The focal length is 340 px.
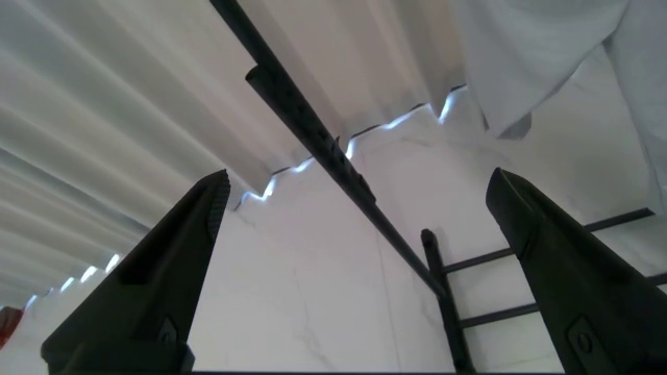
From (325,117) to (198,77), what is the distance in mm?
451

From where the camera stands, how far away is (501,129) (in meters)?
0.536

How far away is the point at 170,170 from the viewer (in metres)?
1.314

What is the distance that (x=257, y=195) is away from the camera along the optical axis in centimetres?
143.6

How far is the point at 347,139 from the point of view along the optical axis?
1321 mm

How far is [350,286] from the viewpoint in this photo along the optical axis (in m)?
0.994

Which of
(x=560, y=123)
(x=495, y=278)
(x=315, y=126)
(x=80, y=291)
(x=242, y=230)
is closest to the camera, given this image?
(x=315, y=126)

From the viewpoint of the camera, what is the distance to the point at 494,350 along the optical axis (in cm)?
73.3

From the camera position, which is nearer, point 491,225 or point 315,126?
point 315,126

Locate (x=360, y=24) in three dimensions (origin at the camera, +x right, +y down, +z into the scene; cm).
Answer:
(9.0, -49.5, 100.5)

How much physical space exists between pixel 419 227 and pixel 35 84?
123.2cm

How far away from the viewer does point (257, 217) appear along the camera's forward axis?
138.6 centimetres

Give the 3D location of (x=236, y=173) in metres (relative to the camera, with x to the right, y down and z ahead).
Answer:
(-0.374, -0.064, 1.345)

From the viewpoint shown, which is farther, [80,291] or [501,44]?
[80,291]

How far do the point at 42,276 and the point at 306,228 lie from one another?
1.520m

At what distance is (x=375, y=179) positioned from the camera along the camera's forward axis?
1.192 m

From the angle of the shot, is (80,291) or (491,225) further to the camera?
(80,291)

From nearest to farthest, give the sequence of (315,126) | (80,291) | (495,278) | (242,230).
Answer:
(315,126), (495,278), (242,230), (80,291)

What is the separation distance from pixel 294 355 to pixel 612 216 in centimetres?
87.8

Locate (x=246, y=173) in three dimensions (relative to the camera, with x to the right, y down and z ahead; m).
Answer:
(-0.341, -0.065, 1.379)

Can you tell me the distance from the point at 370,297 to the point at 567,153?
26.09 inches

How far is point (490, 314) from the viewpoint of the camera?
0.771m

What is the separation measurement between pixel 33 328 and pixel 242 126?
5.308 ft
